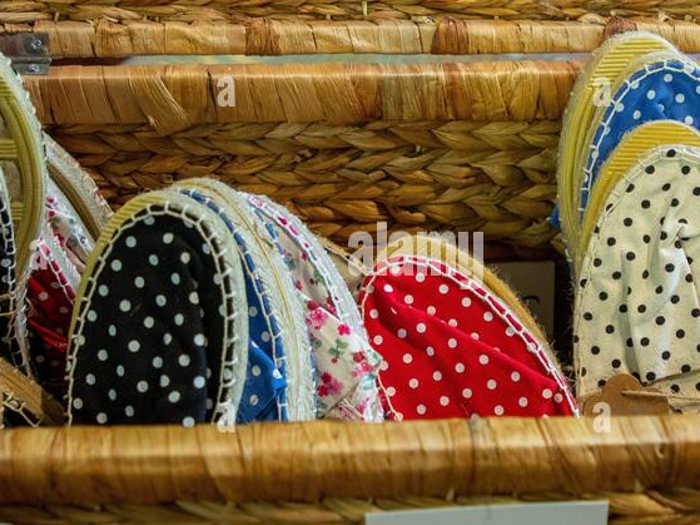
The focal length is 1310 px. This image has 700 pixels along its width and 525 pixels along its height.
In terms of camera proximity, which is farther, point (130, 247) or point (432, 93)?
point (432, 93)

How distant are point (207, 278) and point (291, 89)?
342 mm

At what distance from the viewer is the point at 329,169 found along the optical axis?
1059mm

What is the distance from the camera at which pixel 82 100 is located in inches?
40.1

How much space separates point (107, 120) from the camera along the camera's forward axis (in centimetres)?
103

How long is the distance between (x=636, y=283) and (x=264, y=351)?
27 cm

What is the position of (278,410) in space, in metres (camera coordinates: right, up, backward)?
(-0.04, -0.08, -0.72)

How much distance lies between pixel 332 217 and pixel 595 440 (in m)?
0.52

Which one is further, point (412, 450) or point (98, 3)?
point (98, 3)

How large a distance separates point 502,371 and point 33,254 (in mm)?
321

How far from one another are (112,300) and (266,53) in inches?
15.1

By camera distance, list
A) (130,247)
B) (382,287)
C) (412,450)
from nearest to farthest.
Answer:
(412,450), (130,247), (382,287)

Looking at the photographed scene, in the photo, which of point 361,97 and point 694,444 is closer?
point 694,444

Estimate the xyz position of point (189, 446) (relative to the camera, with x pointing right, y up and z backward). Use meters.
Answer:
(-0.07, -0.08, -0.60)

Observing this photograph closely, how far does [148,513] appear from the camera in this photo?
0.61m

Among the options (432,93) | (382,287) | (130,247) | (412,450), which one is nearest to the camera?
(412,450)

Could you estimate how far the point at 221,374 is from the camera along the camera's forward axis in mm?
701

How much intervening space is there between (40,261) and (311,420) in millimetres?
312

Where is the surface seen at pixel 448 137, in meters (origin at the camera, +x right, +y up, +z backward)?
(0.08, 0.10, -1.05)

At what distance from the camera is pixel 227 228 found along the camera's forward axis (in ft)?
2.35

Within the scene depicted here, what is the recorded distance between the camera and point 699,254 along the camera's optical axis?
83 cm

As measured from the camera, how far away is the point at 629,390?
83cm

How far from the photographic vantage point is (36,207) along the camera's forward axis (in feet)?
2.83
